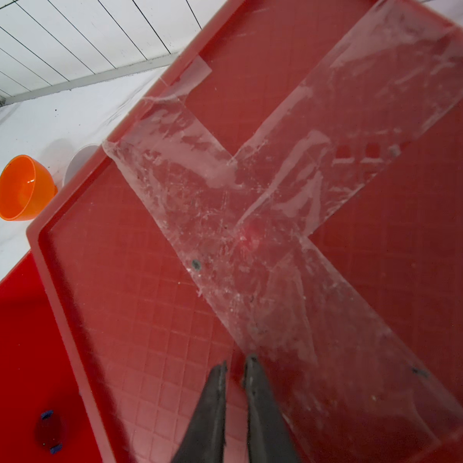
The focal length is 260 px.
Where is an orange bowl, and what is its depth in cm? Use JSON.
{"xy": [14, 190], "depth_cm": 48.8}
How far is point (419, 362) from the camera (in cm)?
7.8
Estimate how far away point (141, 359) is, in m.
0.113
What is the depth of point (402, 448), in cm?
7.7
